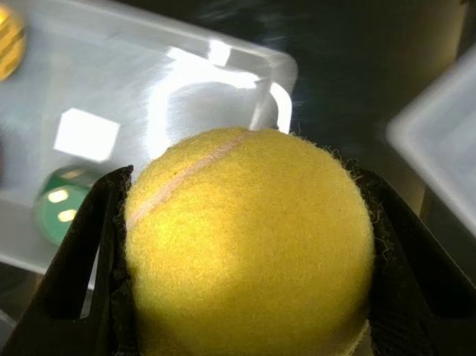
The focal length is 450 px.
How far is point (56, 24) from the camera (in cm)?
33.7
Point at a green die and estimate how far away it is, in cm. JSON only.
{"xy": [71, 180], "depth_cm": 32.2}
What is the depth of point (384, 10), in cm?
32.2
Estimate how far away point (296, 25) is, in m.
0.330
